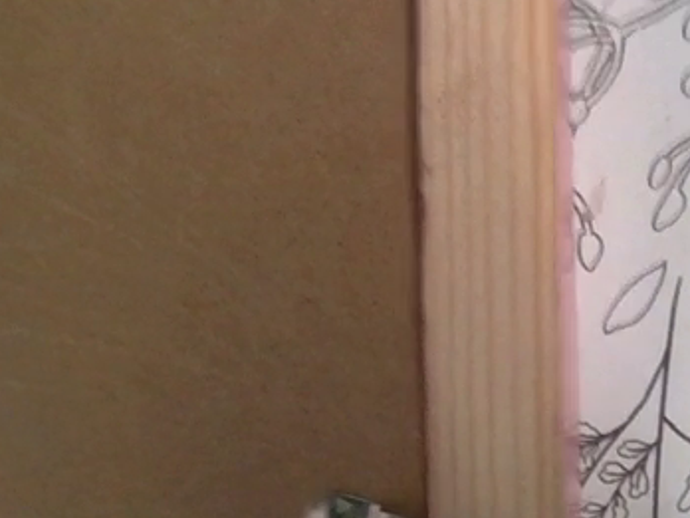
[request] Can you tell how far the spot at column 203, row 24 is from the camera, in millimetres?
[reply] 120 mm
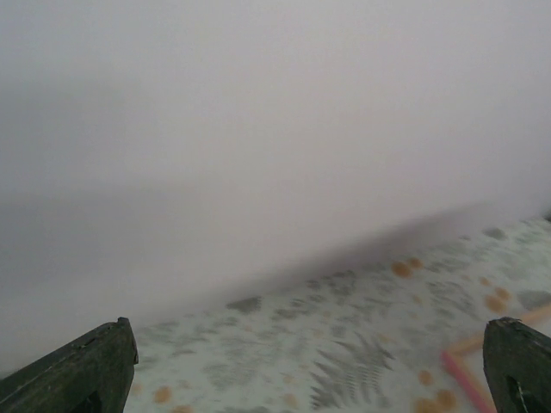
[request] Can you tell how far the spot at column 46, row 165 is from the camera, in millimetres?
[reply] 325 mm
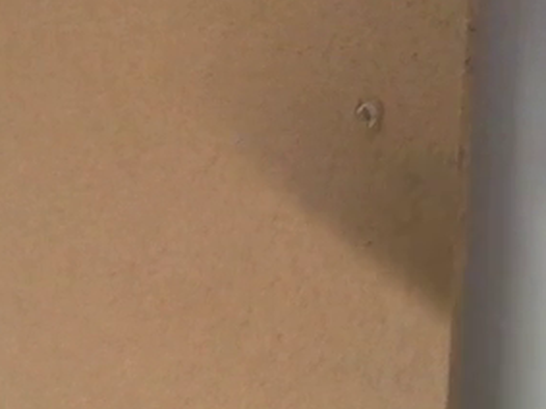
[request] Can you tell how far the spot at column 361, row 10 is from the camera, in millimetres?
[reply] 133 mm
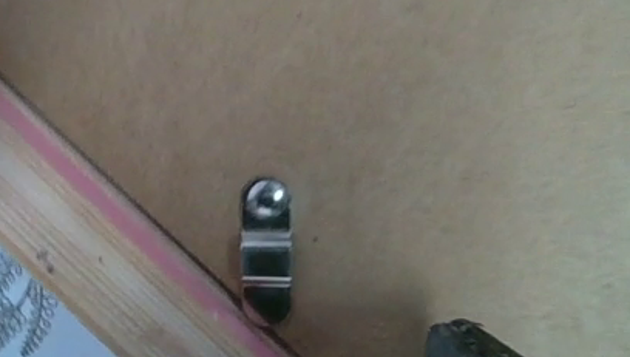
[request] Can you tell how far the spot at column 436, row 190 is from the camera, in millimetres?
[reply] 105 mm
